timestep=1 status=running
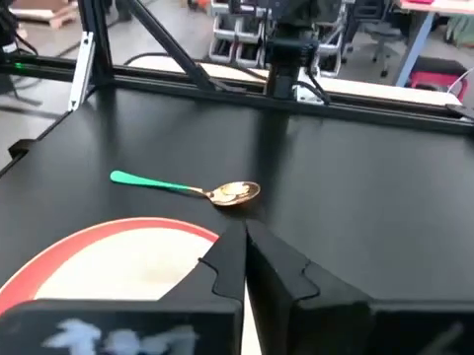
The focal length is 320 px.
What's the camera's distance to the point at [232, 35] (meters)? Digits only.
2.07
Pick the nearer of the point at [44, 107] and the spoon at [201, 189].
spoon at [201, 189]
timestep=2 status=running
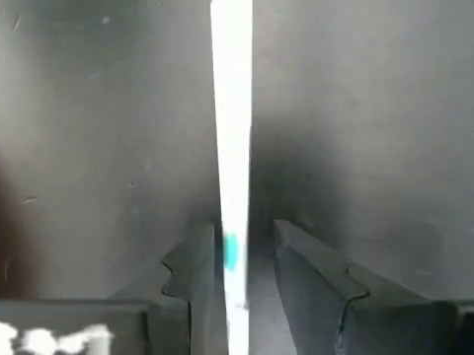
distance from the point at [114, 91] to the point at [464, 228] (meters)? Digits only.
0.14
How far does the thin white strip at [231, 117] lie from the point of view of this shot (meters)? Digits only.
0.12
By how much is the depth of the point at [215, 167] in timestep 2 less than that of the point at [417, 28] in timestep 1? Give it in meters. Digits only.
2.14
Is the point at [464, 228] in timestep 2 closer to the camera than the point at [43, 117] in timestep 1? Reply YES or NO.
YES.
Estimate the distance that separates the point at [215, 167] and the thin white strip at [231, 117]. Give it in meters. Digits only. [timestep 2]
0.02
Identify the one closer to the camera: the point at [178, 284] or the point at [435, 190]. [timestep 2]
point at [178, 284]
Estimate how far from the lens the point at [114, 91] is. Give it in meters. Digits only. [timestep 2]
0.12
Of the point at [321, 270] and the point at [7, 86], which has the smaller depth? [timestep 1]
point at [321, 270]
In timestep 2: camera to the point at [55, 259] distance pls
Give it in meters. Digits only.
0.13
